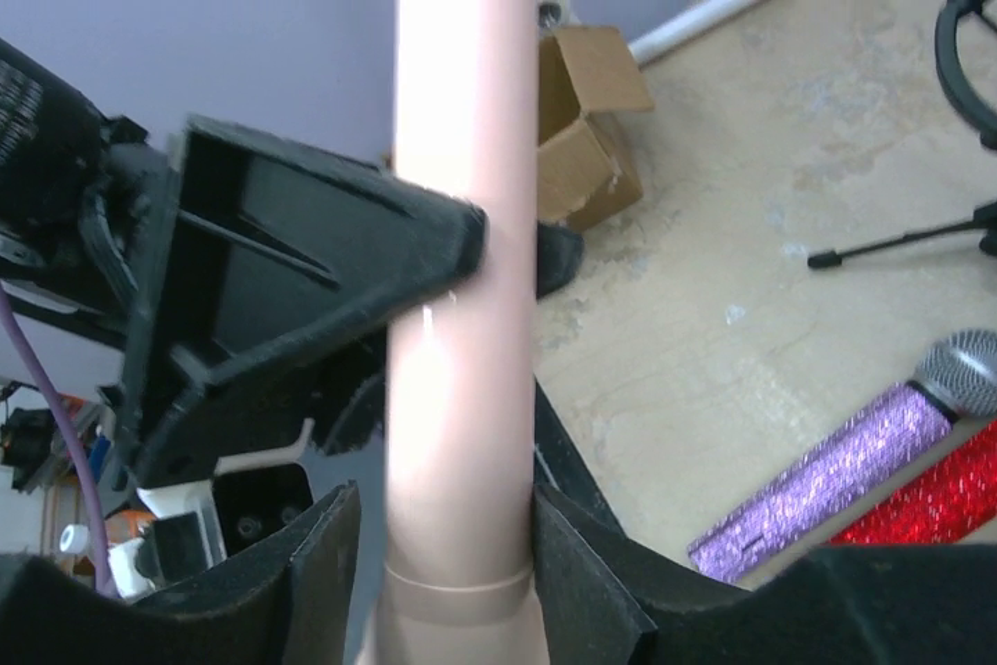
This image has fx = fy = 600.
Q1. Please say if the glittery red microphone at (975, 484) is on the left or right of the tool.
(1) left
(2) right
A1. 2

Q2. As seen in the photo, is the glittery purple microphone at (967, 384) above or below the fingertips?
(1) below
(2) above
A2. 2

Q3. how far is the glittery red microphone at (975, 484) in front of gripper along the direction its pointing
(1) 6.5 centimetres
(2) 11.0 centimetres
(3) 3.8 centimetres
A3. 2

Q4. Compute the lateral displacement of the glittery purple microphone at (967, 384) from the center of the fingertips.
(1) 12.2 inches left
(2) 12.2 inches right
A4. 2

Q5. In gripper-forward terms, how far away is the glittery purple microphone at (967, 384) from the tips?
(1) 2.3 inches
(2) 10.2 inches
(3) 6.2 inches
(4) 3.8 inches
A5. 3

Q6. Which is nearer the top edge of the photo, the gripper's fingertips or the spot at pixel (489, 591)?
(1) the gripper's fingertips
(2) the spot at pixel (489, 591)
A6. 1

